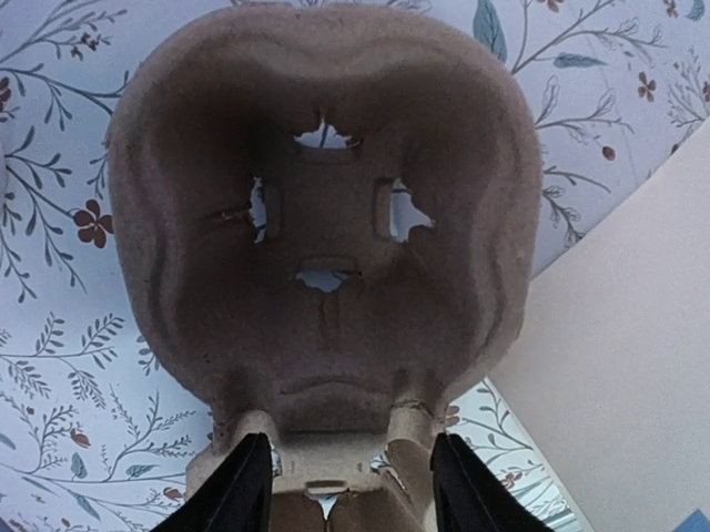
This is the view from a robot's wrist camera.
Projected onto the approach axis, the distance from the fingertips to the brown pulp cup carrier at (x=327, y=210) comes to 53 millimetres.
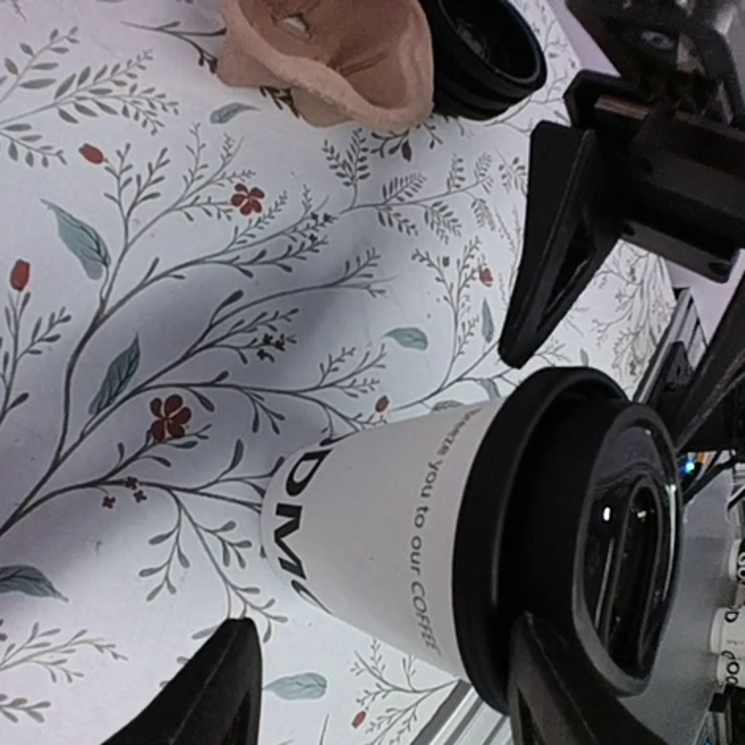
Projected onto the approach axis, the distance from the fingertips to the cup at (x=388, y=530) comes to 24 millimetres.
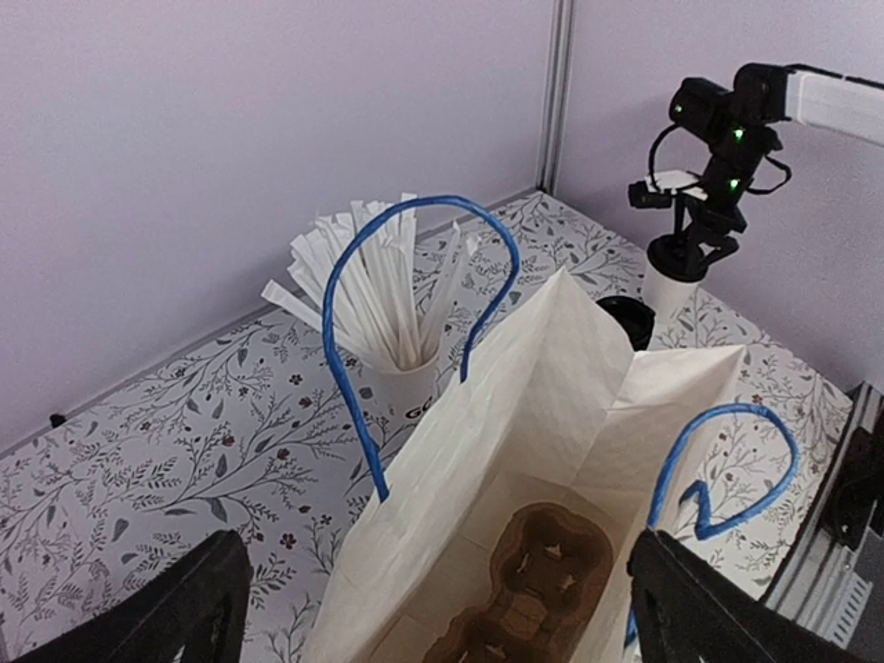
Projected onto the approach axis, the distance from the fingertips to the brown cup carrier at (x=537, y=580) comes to 190 millimetres.
